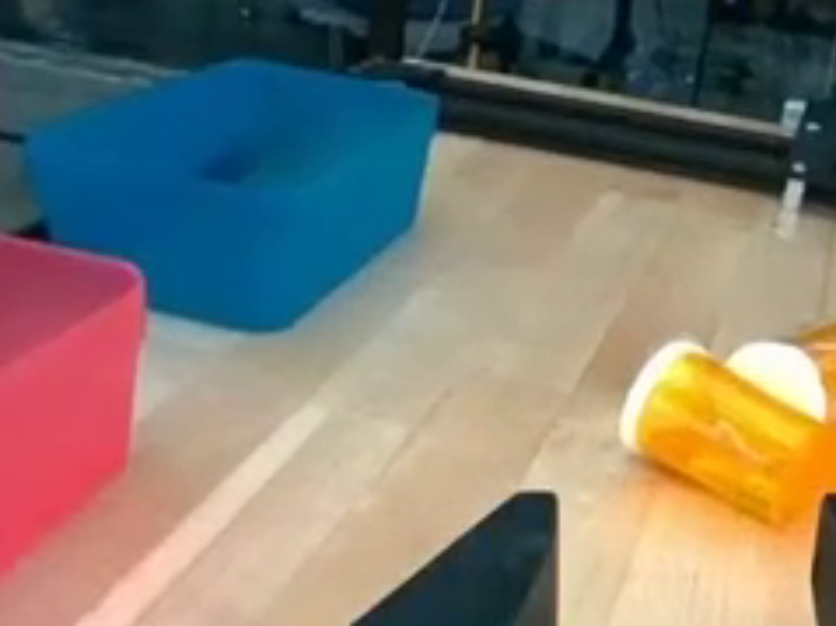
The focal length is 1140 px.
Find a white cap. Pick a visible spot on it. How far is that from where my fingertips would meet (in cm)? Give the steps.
Where the fingertips would meet: pixel (688, 560), depth ~ 11.0 cm
White cap: pixel (771, 365), depth ~ 41.8 cm
Ahead = object depth - fingertip depth = 41.8 - 11.0 = 30.8 cm
Right of the fingertips ~ 5.9 cm
Down from the fingertips ~ -1.8 cm
Total distance = sqrt(ahead**2 + right**2 + down**2) = sqrt(30.8**2 + 5.9**2 + (-1.8)**2) = 31.4 cm
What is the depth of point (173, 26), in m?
3.235
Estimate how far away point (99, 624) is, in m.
0.328
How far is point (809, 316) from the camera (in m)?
0.593
